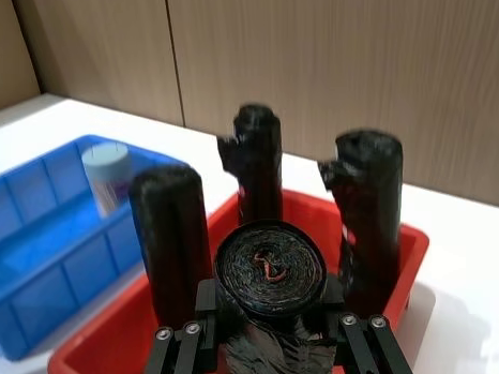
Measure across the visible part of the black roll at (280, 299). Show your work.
True size ≈ 3.4 cm
Edges: (217, 304), (321, 297)
Apparent size = sqrt((321 - 217)^2 + (304 - 297)^2) = 104 px
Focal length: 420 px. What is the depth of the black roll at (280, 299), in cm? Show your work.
Depth = focal length * true size / apparent size = 420 * 3.4 / 104 = 13.7 cm
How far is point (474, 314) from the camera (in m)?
0.364
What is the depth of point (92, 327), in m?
0.277
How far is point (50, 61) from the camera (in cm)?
84.1
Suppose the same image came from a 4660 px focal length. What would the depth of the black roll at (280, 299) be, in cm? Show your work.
Depth = focal length * true size / apparent size = 4660 * 3.4 / 104 = 152.3 cm
